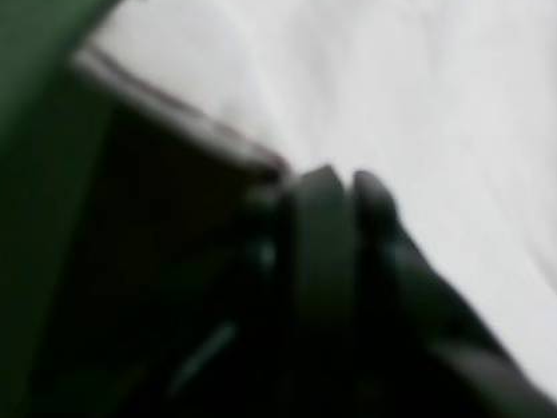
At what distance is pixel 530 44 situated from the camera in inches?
9.65

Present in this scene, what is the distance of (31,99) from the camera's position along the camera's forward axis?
0.17 metres

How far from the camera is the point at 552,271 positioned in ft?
0.80

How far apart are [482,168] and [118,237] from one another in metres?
0.12

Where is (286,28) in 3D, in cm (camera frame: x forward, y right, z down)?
(20.0, 0.2, -4.8)

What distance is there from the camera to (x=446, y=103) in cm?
22.6

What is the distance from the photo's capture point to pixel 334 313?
0.317 ft

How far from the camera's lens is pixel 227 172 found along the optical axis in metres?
0.19

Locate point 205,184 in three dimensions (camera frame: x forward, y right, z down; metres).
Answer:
(0.189, -0.019, -0.006)

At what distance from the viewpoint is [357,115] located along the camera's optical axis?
0.21 meters

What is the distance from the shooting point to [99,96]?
0.597 ft

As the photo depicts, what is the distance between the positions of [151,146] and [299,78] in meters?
0.04

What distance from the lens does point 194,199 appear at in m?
0.19

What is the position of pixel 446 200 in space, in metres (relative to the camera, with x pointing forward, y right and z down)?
(0.223, 0.052, -0.002)

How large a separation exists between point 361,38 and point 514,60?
63 mm
